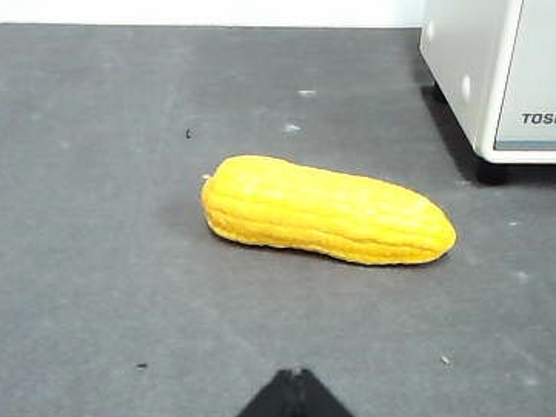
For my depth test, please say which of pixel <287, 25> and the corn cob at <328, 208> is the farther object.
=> pixel <287, 25>
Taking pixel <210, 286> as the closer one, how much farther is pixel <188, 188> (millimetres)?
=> 88
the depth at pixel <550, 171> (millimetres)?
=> 462
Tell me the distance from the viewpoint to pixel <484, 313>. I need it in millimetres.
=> 332
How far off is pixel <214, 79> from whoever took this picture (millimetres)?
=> 603
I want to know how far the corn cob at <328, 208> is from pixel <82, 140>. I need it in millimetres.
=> 218
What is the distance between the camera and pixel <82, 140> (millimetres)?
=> 494
